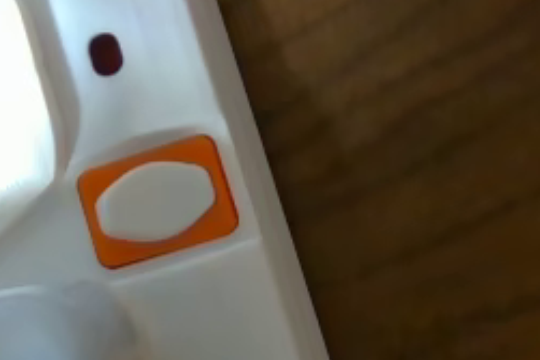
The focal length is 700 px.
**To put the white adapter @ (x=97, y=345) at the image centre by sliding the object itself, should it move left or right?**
Right.

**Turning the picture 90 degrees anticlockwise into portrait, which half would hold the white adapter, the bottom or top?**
Bottom.

